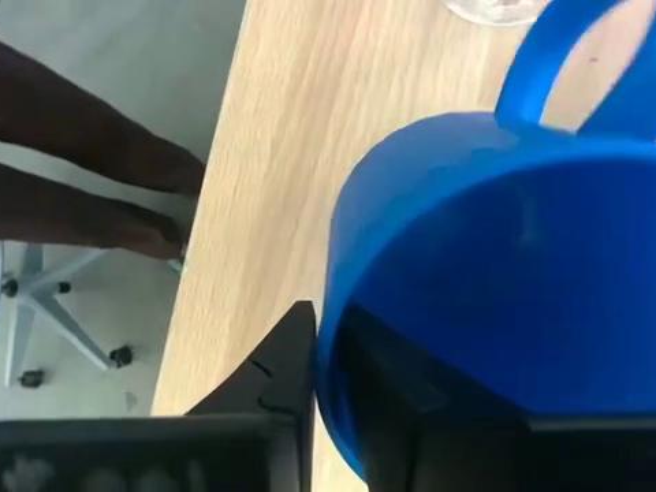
Estimate the vertical offset, in the gripper frame, from the end-effector axis to the light blue cup. Up by 1.1 cm
how far ahead of the gripper tips is the light blue cup along its axis 2.7 cm
With respect to the gripper, is the light blue cup located on the left or on the right? Right
